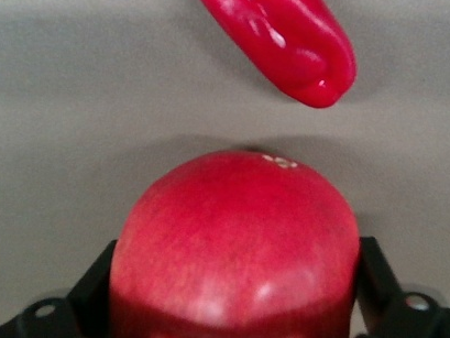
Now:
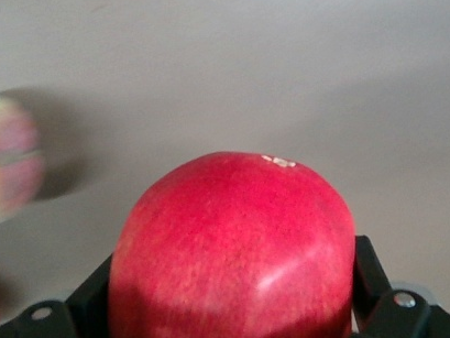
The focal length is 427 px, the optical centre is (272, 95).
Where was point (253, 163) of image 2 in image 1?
moved
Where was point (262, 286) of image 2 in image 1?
moved
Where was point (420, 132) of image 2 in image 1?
out of view
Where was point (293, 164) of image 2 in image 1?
moved
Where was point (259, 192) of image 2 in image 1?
moved
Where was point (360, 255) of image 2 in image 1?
on the gripper
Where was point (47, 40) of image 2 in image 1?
out of view
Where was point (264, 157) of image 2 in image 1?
moved
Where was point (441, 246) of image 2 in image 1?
out of view
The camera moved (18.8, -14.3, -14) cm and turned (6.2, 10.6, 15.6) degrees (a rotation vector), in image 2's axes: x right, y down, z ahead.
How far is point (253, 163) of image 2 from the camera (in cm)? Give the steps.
Same point in image 1: it moved, so can't triangulate
Depth by eye ≈ 13.3 cm
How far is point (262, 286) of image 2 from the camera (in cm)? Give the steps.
Same point in image 1: it moved, so can't triangulate
Depth by eye ≈ 10.4 cm
